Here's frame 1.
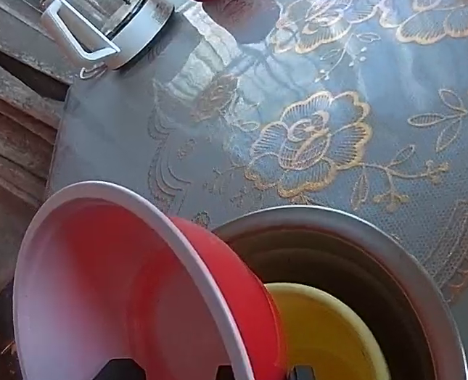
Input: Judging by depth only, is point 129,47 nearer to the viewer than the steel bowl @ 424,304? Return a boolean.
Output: False
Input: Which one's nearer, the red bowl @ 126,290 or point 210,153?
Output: The red bowl @ 126,290, it seems.
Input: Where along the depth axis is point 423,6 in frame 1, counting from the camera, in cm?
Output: Estimated at 28.5 cm.
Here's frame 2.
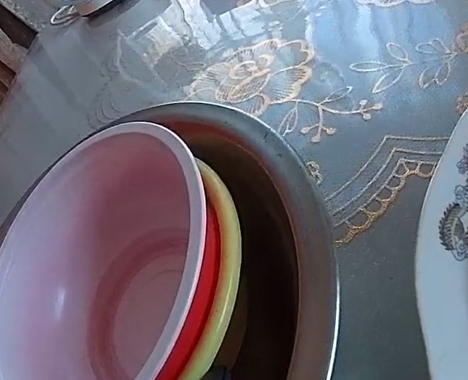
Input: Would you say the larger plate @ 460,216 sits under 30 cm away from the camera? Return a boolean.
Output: True
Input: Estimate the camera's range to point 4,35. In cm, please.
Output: Approximately 88.8 cm.
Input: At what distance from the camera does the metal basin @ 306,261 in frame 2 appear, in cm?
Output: 10.7 cm or so.
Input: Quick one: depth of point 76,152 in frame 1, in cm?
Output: 57.7 cm from the camera.
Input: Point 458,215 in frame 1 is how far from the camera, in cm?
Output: The camera is 18.8 cm from point 458,215 in frame 1.
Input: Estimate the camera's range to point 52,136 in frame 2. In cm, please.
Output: The depth is 38.9 cm.
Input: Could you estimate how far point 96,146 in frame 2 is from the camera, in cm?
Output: Around 16.5 cm.
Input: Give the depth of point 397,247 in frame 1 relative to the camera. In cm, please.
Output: 14.1 cm or so.
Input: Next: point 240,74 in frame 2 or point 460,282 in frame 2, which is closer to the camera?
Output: That's point 460,282 in frame 2.
